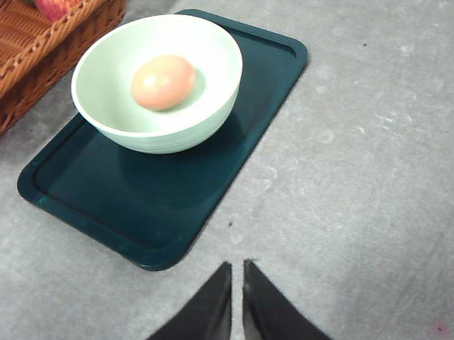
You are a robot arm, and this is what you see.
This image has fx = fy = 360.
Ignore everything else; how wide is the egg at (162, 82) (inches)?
approximately 2.2 inches

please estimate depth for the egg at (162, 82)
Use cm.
approximately 30.1 centimeters

